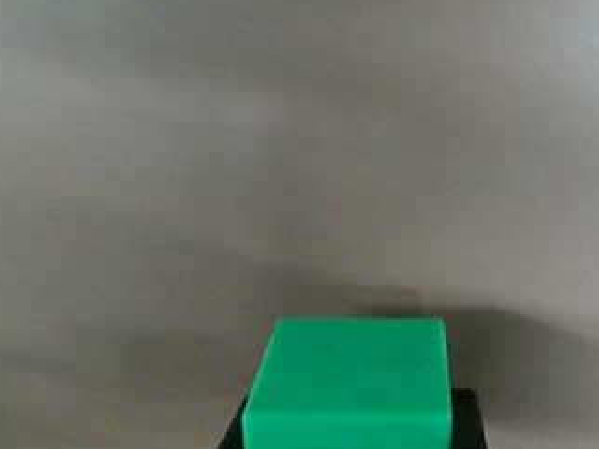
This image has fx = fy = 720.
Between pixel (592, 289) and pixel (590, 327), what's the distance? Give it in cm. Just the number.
1.0

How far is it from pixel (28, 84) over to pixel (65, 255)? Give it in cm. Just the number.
4.2

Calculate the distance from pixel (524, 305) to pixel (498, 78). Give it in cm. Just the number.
5.4

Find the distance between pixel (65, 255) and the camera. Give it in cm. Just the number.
18.6

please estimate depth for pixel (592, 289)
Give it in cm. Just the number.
15.8

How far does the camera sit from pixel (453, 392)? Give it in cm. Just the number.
15.7

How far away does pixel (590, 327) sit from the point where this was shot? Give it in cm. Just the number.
16.1

